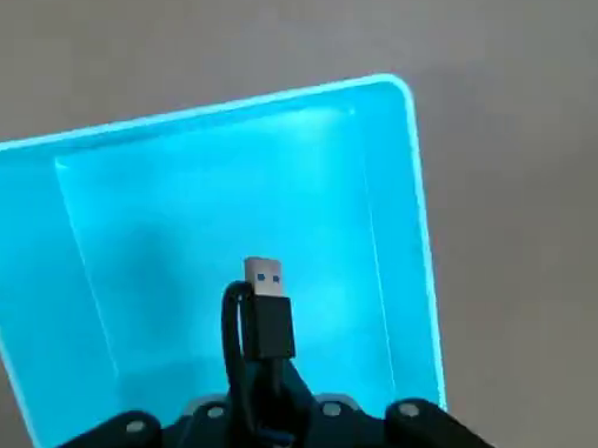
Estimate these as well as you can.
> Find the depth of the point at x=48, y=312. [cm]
29.1 centimeters.
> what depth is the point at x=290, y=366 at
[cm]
14.0 centimeters.
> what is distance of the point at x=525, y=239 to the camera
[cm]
35.2 centimeters.
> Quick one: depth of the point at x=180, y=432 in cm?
11.1 centimeters.
